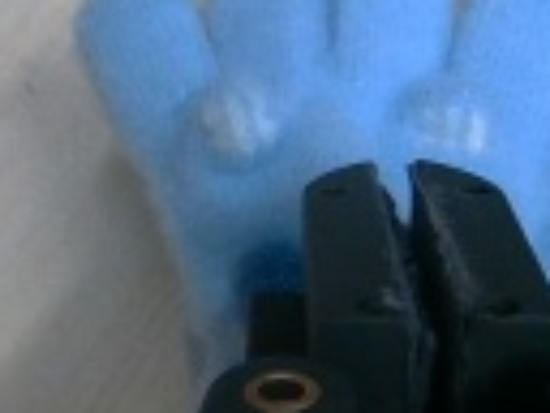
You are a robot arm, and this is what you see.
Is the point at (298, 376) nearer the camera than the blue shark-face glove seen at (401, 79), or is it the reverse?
The point at (298, 376).

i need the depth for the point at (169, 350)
15.7 centimetres.

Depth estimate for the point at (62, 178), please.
16.4 centimetres.

